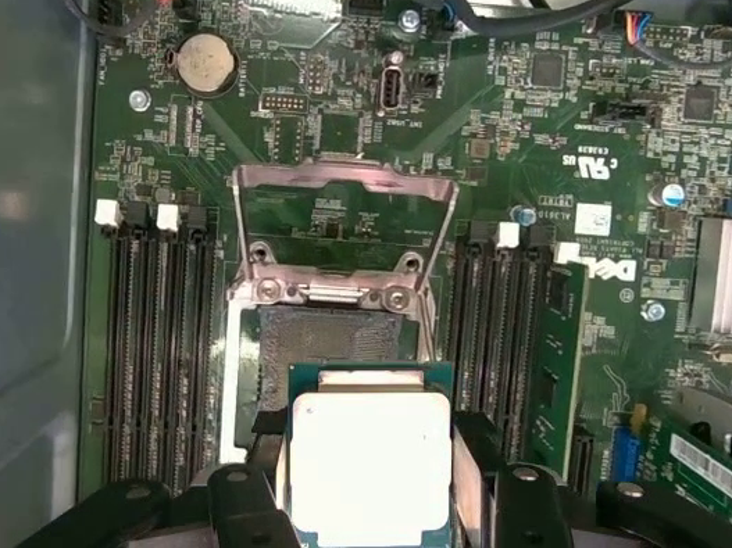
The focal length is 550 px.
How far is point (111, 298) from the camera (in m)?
0.20
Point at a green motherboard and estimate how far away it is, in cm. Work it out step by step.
Position in the image: (560, 135)
Endpoints: (90, 240), (697, 240)
Size in the image = 697 - 90 = 607 px
Real size: about 22.7 cm
Distance = focal length * real size / size in the image = 550 * 22.7 / 607 = 20.6 cm
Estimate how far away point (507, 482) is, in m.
0.10
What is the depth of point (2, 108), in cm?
14.7
